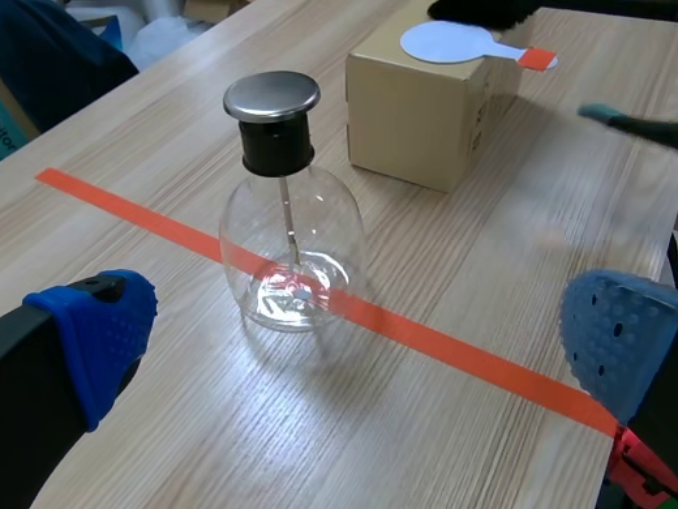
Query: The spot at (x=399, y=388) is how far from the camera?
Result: about 31.0 cm
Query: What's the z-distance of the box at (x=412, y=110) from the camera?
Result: about 39.7 cm
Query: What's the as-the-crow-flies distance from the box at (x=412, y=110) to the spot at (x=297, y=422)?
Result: about 24.4 cm
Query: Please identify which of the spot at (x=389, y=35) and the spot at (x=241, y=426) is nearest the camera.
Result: the spot at (x=241, y=426)
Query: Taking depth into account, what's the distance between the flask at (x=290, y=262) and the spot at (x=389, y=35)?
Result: about 21.5 cm
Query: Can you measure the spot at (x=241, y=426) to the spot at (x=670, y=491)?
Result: about 23.2 cm
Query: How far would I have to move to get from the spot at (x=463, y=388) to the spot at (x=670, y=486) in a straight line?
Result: about 11.2 cm
